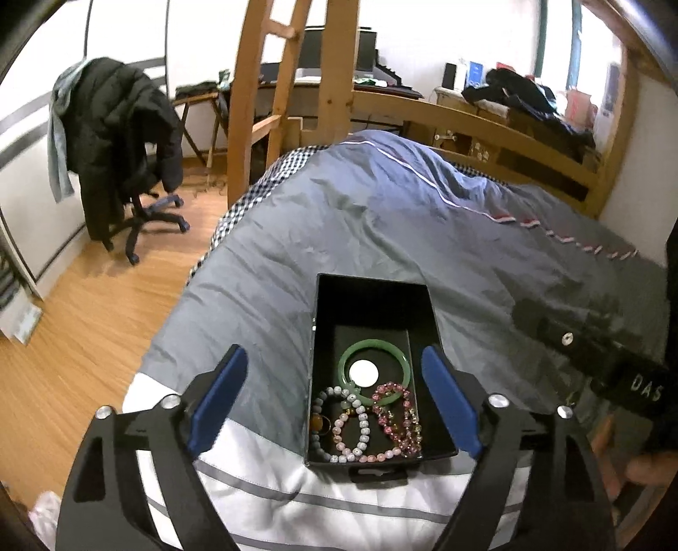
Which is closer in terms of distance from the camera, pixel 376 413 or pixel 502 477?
pixel 502 477

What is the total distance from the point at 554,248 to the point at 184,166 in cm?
261.7

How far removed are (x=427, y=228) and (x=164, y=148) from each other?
3.846ft

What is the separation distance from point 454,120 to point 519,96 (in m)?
0.45

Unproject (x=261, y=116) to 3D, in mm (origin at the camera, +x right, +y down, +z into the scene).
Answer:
(-562, -1242, 1621)

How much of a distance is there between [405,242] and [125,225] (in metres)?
1.54

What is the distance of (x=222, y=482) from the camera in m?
0.14

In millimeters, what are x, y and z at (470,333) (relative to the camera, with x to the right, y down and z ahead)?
(168, 64, 294)

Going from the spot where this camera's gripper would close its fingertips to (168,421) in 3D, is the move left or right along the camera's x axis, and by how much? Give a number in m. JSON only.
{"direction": "left", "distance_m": 0.052}

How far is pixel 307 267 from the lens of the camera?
1.013 feet

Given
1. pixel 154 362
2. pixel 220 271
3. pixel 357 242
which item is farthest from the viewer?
pixel 357 242

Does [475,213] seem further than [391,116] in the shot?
No

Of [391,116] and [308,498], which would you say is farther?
[391,116]

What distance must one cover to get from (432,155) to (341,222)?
0.34 metres

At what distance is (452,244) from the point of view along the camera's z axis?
41.1 centimetres

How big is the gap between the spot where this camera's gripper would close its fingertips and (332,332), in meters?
0.16

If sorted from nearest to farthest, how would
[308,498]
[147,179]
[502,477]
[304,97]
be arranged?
[502,477]
[308,498]
[147,179]
[304,97]

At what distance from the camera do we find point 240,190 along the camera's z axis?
541 mm

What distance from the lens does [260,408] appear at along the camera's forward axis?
0.646 feet

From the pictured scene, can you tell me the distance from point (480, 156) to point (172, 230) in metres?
1.64

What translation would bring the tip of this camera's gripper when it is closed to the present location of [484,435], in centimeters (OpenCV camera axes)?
(4.7, 1.4, -6.8)

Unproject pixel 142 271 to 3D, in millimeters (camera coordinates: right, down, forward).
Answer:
(-981, -52, 1056)

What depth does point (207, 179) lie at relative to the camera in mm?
1608

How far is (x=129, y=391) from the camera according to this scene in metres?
0.17

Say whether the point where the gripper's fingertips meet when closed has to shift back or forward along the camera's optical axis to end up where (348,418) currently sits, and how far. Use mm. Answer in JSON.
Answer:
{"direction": "forward", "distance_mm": 94}

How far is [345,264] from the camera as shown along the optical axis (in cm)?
33.1

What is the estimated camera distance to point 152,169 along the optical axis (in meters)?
0.94
